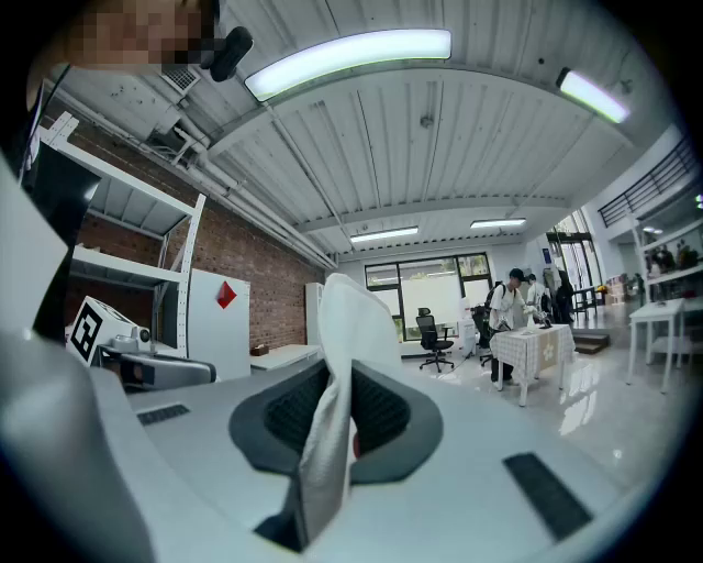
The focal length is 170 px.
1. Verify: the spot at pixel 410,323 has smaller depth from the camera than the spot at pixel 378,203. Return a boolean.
false
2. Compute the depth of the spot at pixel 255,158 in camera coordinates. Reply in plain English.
It's about 1.37m away.
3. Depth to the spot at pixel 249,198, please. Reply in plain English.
1.44m or so.
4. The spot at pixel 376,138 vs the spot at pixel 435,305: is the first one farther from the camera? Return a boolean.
false
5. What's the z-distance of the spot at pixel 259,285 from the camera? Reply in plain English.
2.03m.
